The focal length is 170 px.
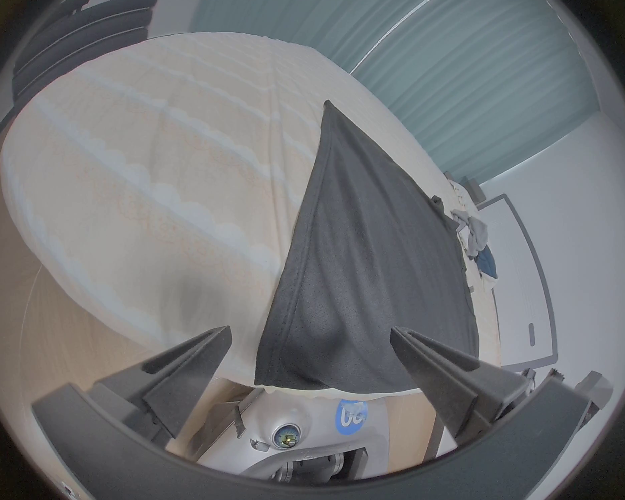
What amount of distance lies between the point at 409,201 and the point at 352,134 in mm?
171

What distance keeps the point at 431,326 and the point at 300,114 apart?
378mm

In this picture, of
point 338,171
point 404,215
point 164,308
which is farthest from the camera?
point 404,215

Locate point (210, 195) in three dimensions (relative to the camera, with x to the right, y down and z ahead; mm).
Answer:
(-73, -39, 110)

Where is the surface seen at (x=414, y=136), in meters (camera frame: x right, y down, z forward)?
(0.937, -1.038, 1.268)

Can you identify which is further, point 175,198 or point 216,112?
point 216,112

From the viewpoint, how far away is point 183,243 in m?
0.092

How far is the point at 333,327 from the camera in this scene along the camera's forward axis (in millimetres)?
126

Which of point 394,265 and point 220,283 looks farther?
point 394,265

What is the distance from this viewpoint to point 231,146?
0.133 m

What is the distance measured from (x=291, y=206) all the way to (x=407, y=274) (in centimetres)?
17.4

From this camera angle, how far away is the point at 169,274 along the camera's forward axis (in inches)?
3.26

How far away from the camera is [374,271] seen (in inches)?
6.84

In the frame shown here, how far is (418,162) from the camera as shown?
59.3 centimetres

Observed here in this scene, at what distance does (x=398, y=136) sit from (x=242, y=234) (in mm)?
755

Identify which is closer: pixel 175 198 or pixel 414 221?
pixel 175 198

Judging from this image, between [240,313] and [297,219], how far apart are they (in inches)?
3.33

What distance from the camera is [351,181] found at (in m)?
0.209

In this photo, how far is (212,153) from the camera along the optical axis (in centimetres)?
12.0

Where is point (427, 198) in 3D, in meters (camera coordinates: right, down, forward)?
(0.309, -0.136, 0.403)

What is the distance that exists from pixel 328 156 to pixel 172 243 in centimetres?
19.2

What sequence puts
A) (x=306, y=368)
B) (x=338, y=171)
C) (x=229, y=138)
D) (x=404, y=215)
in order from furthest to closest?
(x=404, y=215)
(x=338, y=171)
(x=229, y=138)
(x=306, y=368)

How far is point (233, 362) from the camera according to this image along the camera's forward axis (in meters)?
0.095
